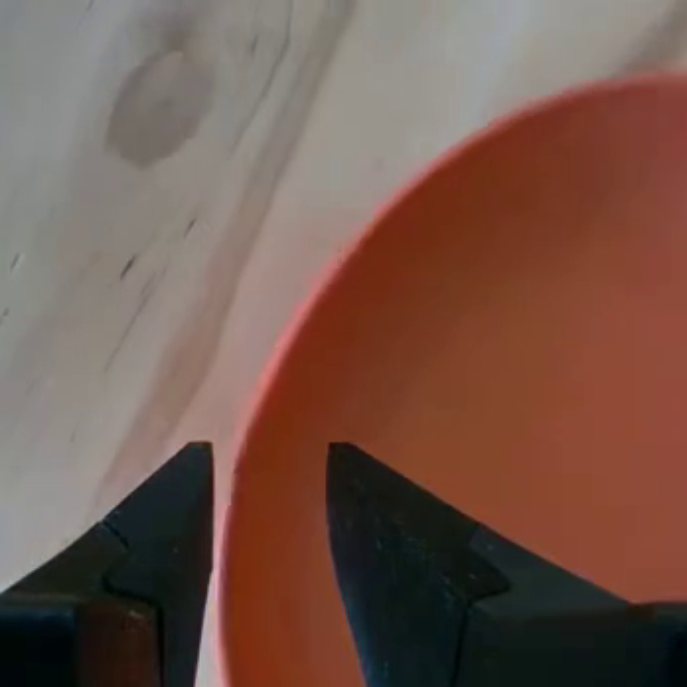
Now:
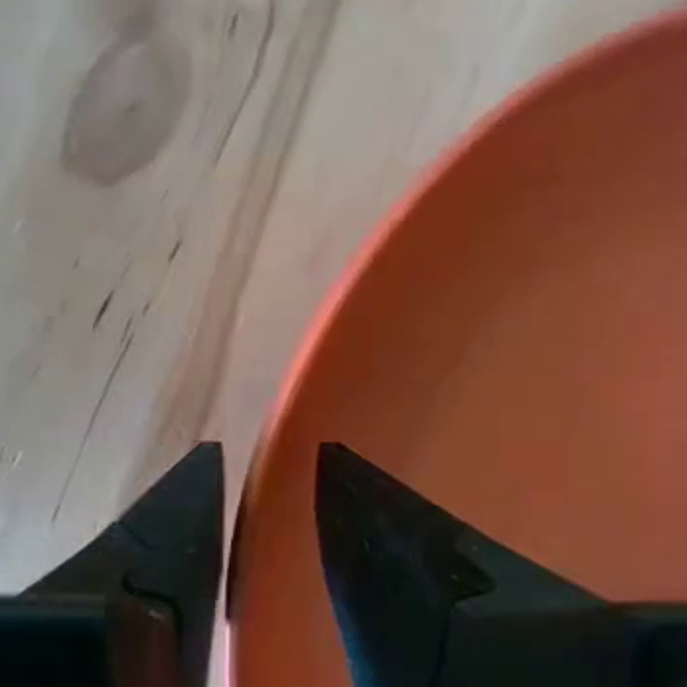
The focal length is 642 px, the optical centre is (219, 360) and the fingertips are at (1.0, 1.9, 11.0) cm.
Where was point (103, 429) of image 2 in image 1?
[118, 369]
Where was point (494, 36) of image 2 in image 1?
[466, 78]
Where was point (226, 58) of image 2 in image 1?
[245, 70]
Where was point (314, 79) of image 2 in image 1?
[315, 96]
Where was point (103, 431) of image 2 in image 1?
[118, 371]
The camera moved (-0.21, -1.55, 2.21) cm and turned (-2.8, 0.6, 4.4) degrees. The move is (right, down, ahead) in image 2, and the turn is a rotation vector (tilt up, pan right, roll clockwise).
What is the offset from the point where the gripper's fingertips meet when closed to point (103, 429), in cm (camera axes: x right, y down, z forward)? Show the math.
Match in image 1: (118, 369)
Lens distortion: small
Without the rotation = (118, 369) rotated by (2.8, -0.6, -4.4) degrees = (111, 346)
Parallax in y = 346 − 429 = -83 px
Pixels from centre = 346 − 360 = -14 px
Depth = (focal length × move down − pixels from centre × move ahead) ÷ parallax = (642 × (-1.55) − (-14) × 2.21) ÷ (-83) = (-995.1 − (-30.94)) ÷ (-83) = -964.16 ÷ (-83) = 11.6 cm
Right of the camera = (x − centre x) × depth ÷ focal length = (103 − 219) × 11.6 ÷ 642 = -2.1 cm
Down from the camera = (y − centre y) × depth ÷ focal length = (429 − 360) × 11.6 ÷ 642 = 1.2 cm
Offset = (right, down, depth) − fingertips = (-2.1, 1.2, 11.6) − (1.0, 1.9, 11.0) = (-3.1, -0.7, 0.6) cm
If I closed now, would that point be between the fingertips? maybe
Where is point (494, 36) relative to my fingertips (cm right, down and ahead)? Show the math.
Match in image 1: (466, 78)
Lens distortion: small
Without the rotation = (466, 78) rotated by (2.8, -0.6, -4.4) degrees = (440, 22)
Parallax in x = 440 − 494 = -54 px
Pixels from centre = 440 − 219 = 221 px
Depth = (focal length × move right − pixels from centre × move ahead) ÷ parallax = (642 × (-0.21) − 221 × 2.21) ÷ (-54) = (-134.82 − 488.41) ÷ (-54) = -623.23 ÷ (-54) = 11.5 cm
Right of the camera = (x − centre x) × depth ÷ focal length = (494 − 219) × 11.5 ÷ 642 = 4.9 cm
Down from the camera = (y − centre y) × depth ÷ focal length = (36 − 360) × 11.5 ÷ 642 = -5.8 cm
Offset = (right, down, depth) − fingertips = (4.9, -5.8, 11.5) − (1.0, 1.9, 11.0) = (3.9, -7.7, 0.5) cm
If I closed now, would that point be between the fingertips? no
